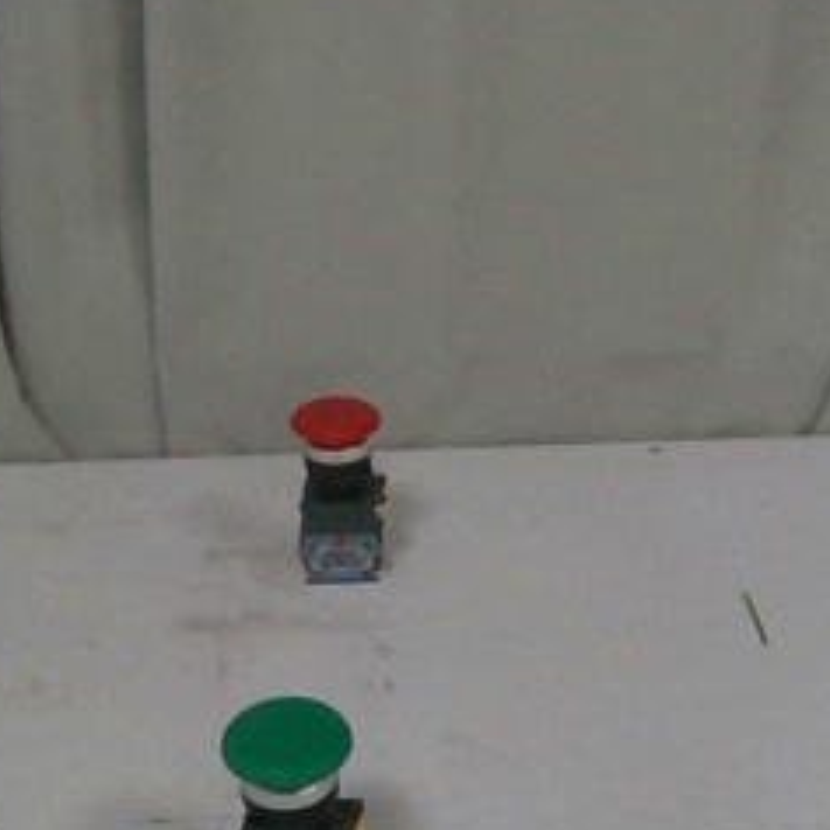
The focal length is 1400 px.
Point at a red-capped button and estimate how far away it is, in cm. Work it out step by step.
Position in the image: (330, 425)
Edge pixels: (292, 423), (379, 423)
Apparent size = 379 − 292 = 87 px
Actual size ≈ 3.6 cm
Distance = focal length × actual size ÷ apparent size = 1400 × 3.6 ÷ 87 = 57.9 cm
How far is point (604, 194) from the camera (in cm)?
62.6
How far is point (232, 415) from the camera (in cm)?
69.7
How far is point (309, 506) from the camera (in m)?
0.59
